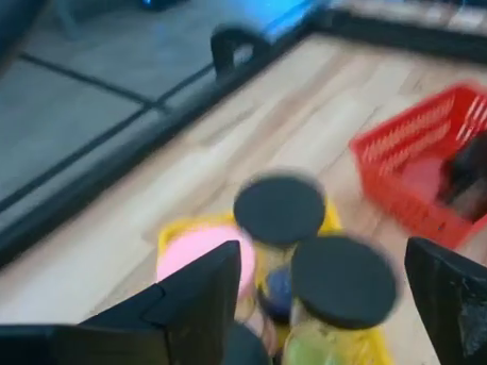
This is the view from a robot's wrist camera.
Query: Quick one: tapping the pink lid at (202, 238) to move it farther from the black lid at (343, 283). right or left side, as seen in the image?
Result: Right
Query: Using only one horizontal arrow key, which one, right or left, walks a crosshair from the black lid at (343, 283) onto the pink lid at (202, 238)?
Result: Left
